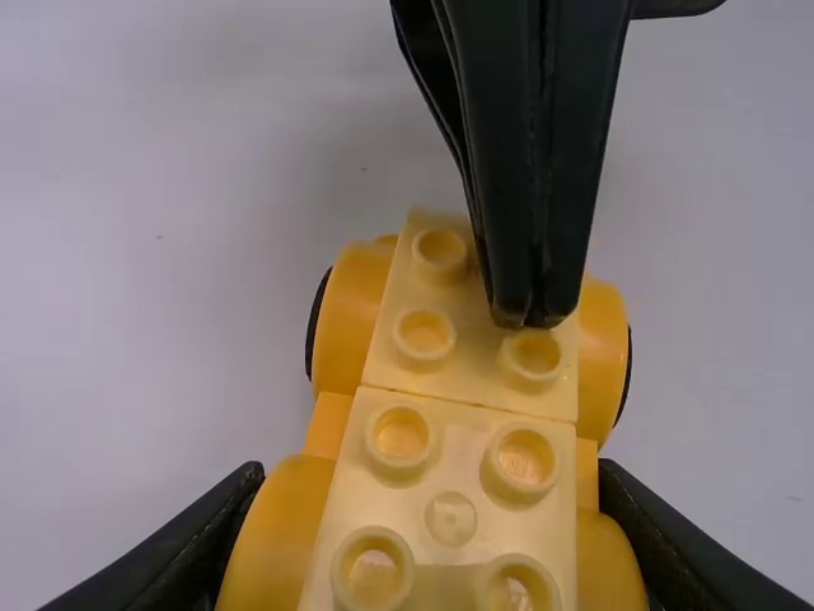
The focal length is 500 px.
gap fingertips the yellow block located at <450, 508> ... 33 mm
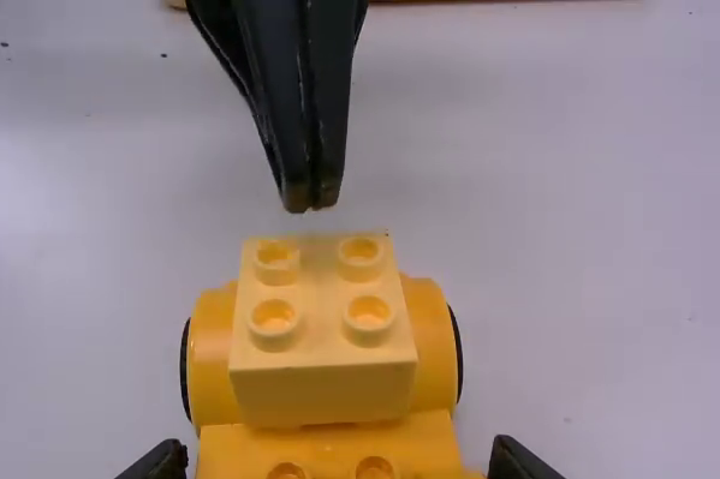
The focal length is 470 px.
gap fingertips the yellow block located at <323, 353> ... 29 mm
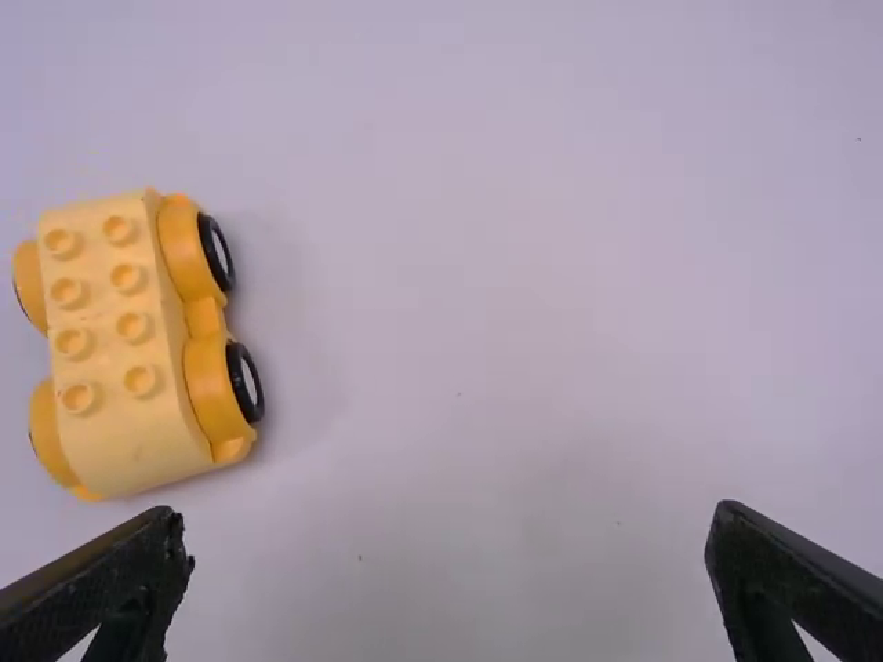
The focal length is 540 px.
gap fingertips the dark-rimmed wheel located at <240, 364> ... 95 mm
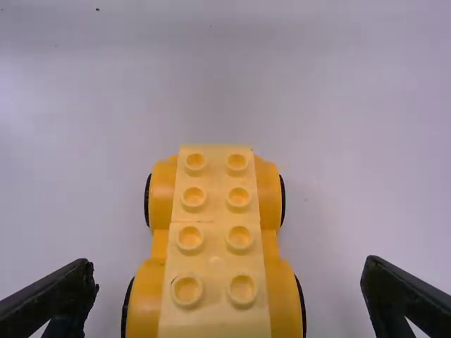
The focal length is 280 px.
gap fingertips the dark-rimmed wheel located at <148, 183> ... 52 mm
